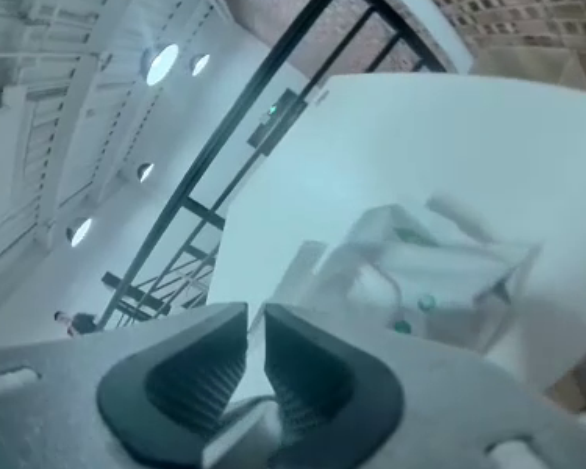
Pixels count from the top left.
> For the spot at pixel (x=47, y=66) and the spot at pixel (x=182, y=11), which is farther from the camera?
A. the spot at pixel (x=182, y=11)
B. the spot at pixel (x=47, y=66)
A
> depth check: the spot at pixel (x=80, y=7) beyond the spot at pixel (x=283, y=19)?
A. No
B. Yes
A
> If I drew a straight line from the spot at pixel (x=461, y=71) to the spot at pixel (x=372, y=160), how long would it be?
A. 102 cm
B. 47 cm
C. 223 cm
A
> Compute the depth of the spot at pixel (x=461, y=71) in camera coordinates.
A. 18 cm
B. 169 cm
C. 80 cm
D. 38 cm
C
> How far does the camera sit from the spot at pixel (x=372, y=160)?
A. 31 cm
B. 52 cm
A
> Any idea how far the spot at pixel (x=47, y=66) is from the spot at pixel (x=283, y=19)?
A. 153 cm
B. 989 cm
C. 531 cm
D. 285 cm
D
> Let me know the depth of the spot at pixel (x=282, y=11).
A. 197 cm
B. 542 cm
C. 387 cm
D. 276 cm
A
